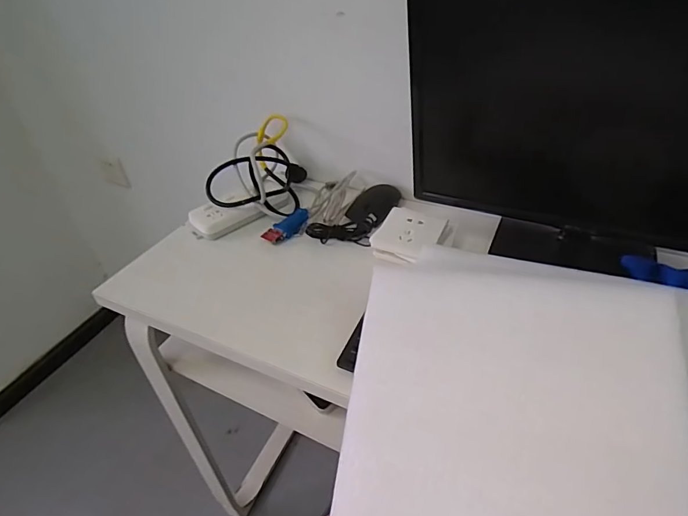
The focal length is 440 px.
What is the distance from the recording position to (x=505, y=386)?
382 millimetres

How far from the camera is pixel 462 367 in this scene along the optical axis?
0.396 metres

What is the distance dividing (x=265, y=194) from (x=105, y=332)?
1.117 meters

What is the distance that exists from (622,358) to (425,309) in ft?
0.540

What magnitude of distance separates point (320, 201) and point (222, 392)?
436mm

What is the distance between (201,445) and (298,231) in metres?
0.512

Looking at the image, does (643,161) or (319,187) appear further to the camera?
(319,187)

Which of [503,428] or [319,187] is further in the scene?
[319,187]

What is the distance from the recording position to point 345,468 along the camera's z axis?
1.251 ft

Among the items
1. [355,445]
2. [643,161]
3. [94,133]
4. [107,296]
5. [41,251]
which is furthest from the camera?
[94,133]

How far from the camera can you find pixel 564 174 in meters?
0.616

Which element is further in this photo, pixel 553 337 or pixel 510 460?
pixel 553 337

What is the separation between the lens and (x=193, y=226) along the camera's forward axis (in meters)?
0.720

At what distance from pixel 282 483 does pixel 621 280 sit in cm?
100.0

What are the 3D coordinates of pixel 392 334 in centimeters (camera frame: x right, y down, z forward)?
(4.5, 7.1, 41.5)

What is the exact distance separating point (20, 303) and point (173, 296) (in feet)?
2.011

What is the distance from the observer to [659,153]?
55.7cm

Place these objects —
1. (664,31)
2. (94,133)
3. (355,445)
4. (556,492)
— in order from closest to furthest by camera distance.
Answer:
(556,492) → (355,445) → (664,31) → (94,133)

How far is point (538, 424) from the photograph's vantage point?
0.362m

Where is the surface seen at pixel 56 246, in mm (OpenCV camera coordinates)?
(-693, -27, 1059)

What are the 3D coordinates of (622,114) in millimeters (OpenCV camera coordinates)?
(354, -183, 566)

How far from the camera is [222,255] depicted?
709 millimetres

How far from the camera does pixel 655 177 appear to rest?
0.562 m
